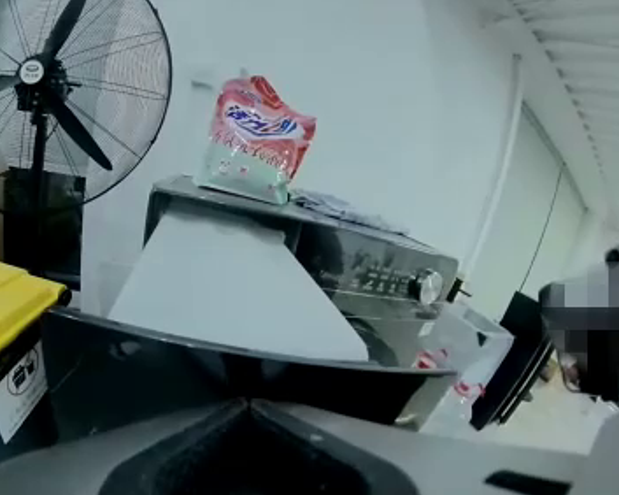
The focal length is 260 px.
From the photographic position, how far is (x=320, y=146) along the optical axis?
3.804 ft

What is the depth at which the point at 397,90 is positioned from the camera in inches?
48.72

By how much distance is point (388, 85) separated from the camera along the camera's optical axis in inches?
47.66

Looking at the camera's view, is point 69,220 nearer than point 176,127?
No

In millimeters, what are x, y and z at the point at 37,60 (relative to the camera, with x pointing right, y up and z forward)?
(-653, 513, 375)

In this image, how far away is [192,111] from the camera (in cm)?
90.3

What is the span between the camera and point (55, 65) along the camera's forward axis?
436 mm

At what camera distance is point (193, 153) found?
94.7 cm

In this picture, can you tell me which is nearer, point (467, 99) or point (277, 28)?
point (277, 28)

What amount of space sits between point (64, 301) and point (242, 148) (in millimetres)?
552

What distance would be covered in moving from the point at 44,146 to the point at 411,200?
1634mm

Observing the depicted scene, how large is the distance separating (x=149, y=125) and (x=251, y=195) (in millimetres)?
512

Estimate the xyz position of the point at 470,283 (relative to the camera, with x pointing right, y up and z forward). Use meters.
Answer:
(1.212, -0.249, 1.905)

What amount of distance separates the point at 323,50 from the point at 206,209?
1.100 meters

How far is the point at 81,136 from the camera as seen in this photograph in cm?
54.4

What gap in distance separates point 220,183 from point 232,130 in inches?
4.02

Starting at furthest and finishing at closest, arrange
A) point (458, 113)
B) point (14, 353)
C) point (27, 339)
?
1. point (458, 113)
2. point (27, 339)
3. point (14, 353)

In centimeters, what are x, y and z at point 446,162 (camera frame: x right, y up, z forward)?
(80.5, 49.2, 150.0)

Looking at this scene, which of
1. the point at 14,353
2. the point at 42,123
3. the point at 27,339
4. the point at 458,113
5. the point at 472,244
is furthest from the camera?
the point at 472,244

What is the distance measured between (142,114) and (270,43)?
2.068ft

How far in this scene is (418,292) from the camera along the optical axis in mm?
494

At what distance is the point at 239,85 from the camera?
0.481 metres

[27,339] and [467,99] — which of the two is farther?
[467,99]
